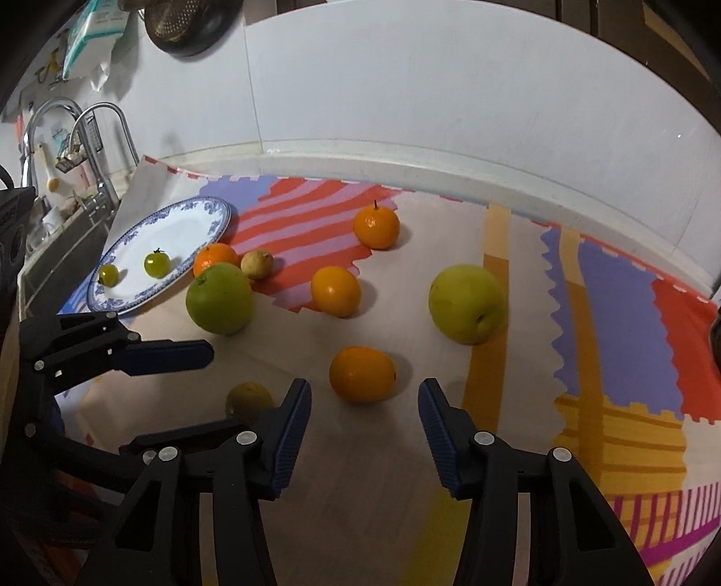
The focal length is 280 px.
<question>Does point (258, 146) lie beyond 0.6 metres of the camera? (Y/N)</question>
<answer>N</answer>
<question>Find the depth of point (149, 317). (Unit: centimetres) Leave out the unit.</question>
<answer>20.0</answer>
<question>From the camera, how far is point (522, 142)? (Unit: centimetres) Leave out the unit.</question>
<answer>21.2</answer>
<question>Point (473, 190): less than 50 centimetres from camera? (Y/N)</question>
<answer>Y</answer>
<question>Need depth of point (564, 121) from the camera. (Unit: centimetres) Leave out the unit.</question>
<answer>17.1</answer>
